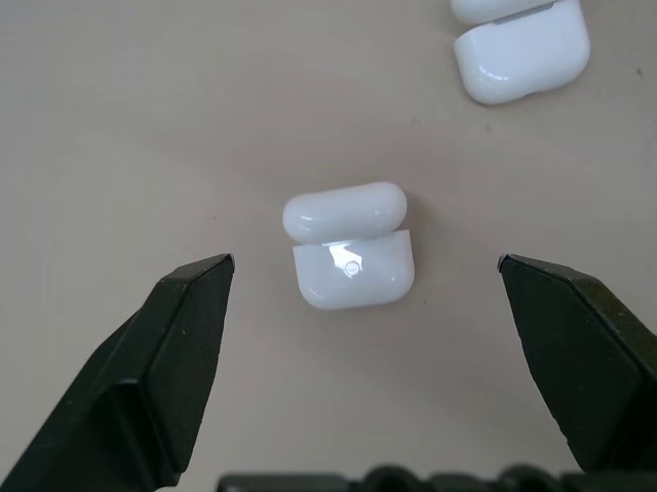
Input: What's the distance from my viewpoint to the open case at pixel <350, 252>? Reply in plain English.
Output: From the viewpoint of this photo, the open case at pixel <350, 252> is 0.141 m away.
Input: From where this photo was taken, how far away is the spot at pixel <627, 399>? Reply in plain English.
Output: Along the camera's viewing axis, the spot at pixel <627, 399> is 0.061 m out.
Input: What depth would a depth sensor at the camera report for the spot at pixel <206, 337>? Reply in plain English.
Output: By my estimate, the spot at pixel <206, 337> is 0.080 m from the camera.
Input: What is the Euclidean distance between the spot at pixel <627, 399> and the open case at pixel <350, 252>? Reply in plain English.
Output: The actual distance between the spot at pixel <627, 399> and the open case at pixel <350, 252> is close to 0.091 m.
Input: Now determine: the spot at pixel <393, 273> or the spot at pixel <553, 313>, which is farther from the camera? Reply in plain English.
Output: In terms of distance to the camera, between the spot at pixel <393, 273> and the spot at pixel <553, 313> the larger belongs to the spot at pixel <393, 273>.
